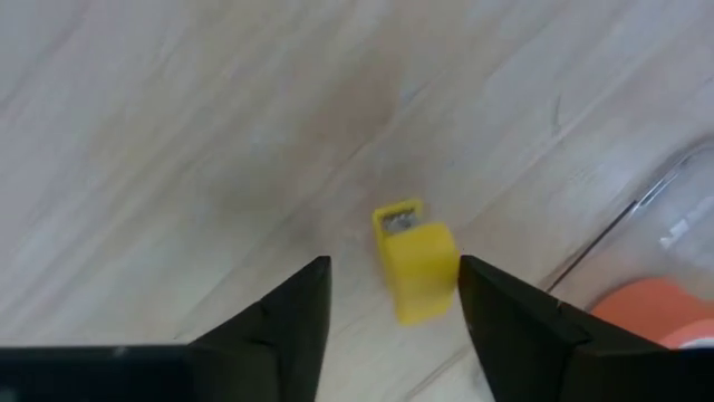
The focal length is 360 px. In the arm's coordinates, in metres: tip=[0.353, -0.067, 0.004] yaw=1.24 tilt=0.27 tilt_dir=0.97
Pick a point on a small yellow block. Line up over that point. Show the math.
Small yellow block: at (417, 247)
Going straight down, the gripper lands at: (393, 267)
Offset right in the picture: about 0.003 m
Offset up in the picture: about 0.012 m
Picture right, in the arm's axes = (cos(yaw), sin(yaw)) = (cos(1.24), sin(1.24)) = (0.325, 0.946)
Picture up, in the arm's axes = (-sin(yaw), cos(yaw)) = (-0.946, 0.325)
Move = offset right * picture right + offset up * picture up = 0.003 * (0.325, 0.946) + 0.012 * (-0.946, 0.325) = (-0.010, 0.007) m
Goal = tip + move = (0.353, -0.067) + (-0.010, 0.007) = (0.343, -0.060) m
Distance to move = sqrt((-0.010)^2 + 0.007^2) = 0.012 m
Lined up before the move (within 0.02 m)? 0.012 < 0.02, so yes
